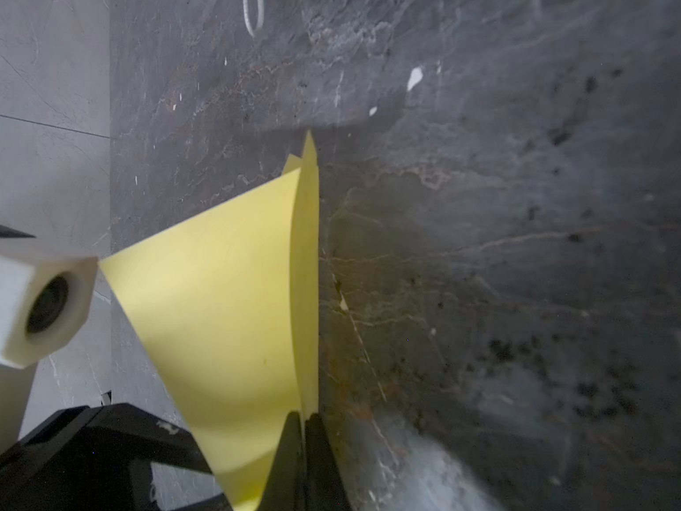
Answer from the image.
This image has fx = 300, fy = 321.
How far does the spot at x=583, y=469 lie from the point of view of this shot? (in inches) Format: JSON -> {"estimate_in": 3.0}
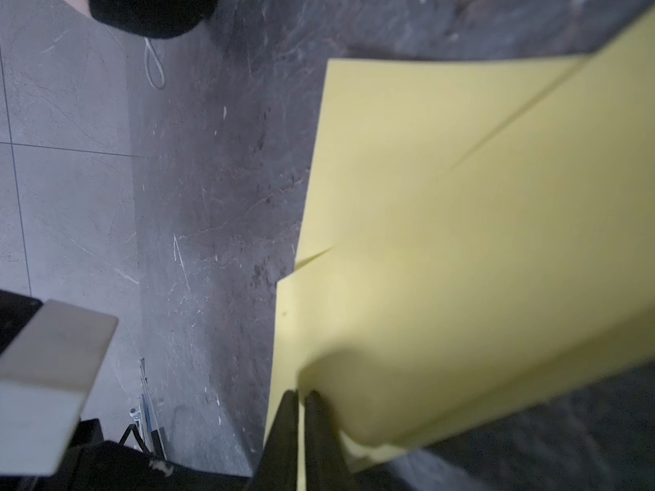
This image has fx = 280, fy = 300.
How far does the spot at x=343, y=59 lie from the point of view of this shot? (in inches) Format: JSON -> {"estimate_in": 3.0}
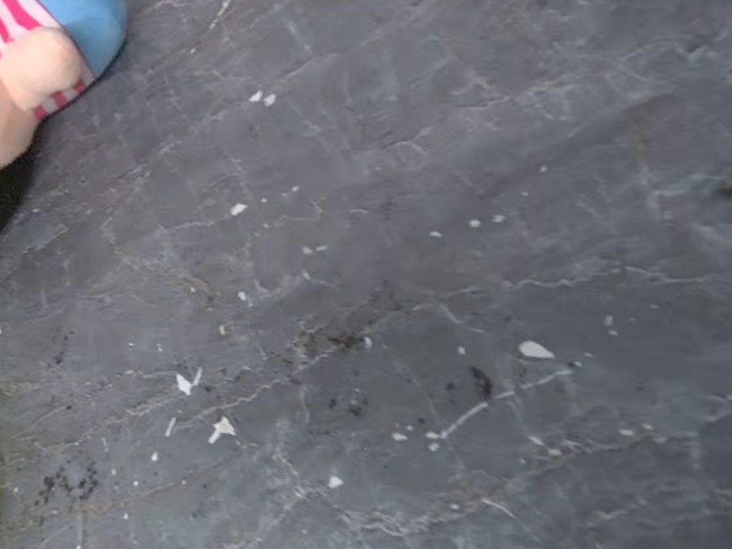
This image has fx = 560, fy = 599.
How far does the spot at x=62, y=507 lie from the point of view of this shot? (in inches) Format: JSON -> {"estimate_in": 8.2}
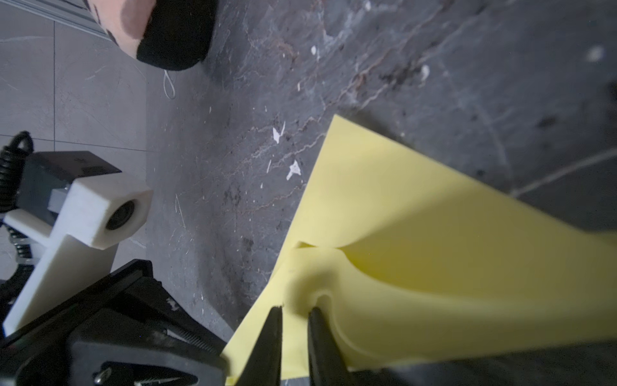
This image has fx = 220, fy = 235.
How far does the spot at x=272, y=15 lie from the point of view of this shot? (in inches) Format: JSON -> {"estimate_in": 4.9}
